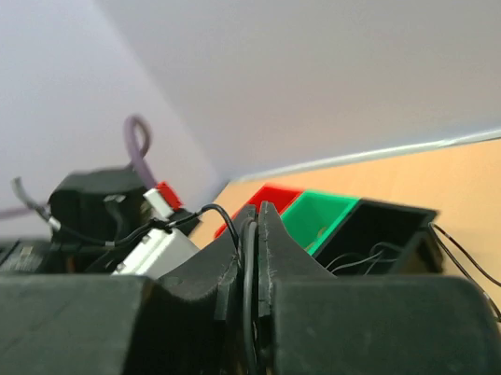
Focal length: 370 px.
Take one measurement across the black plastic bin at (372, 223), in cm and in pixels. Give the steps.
Physical size ~ 12.8 cm
Edge pixels: (328, 237), (431, 235)
Size in the image = sqrt((431 - 328)**2 + (237 - 235)**2) = 103 px
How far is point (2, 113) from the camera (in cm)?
69.5
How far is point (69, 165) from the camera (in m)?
0.77
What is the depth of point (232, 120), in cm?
92.4
